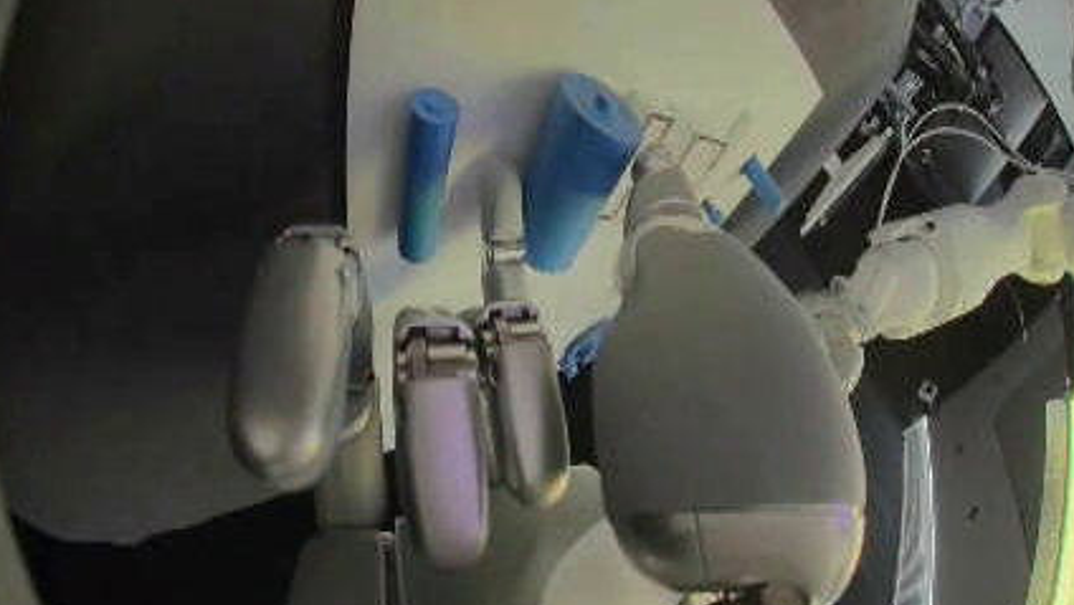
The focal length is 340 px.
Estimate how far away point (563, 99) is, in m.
0.104
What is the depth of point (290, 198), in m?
0.088
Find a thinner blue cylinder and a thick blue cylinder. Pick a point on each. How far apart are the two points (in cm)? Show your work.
Thinner blue cylinder: at (426, 170), depth: about 9.1 cm
Thick blue cylinder: at (578, 165), depth: about 11.1 cm
Gap in the image plane: about 4.5 cm
Depth gap = 11.1 - 9.1 = 2.0 cm
Total distance = sqrt(gap in the image plane^2 + depth gap^2) = sqrt(4.5^2 + 2.0^2) = 4.9 cm
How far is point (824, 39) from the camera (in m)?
0.196
